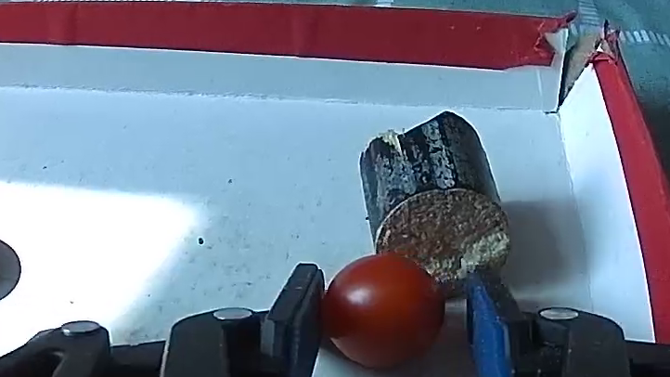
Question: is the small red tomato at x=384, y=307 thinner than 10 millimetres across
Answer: No

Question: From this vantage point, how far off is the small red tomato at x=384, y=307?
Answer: About 13 centimetres from the camera.

